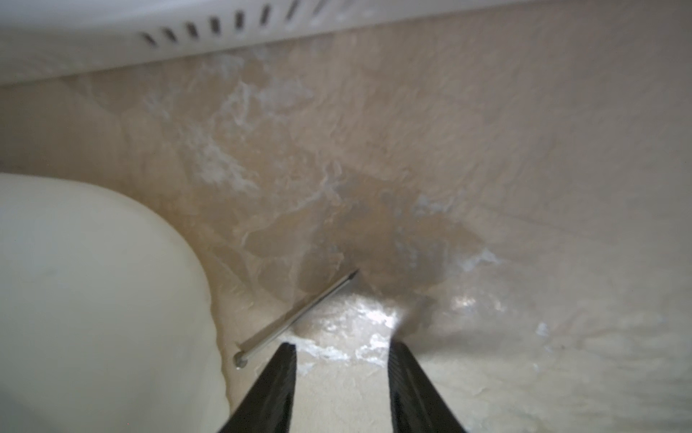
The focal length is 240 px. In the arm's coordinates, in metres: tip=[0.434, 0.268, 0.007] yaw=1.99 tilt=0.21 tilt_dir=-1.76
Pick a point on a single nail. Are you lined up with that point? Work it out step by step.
Single nail: pixel (295, 316)
Spot straight below the gripper: (345, 342)
Gap right in the image ≈ -0.021 m
Gap up in the image ≈ 0.009 m
Image right, in the arm's axes = (cos(yaw), sin(yaw)) = (cos(1.99), sin(1.99)) = (-0.407, 0.913)
Image up, in the arm's axes = (-sin(yaw), cos(yaw)) = (-0.913, -0.407)
Move = gap right × image right + gap up × image up = -0.021 × (-0.407, 0.913) + 0.009 × (-0.913, -0.407) = (0.000, -0.023) m
New position = tip + move = (0.434, 0.268) + (0.000, -0.023) = (0.434, 0.245) m
Distance to move = √(0.000² + (-0.023)²) = 0.023 m
Lined up (within 0.02 m)? 0.023 ≥ 0.02, so no
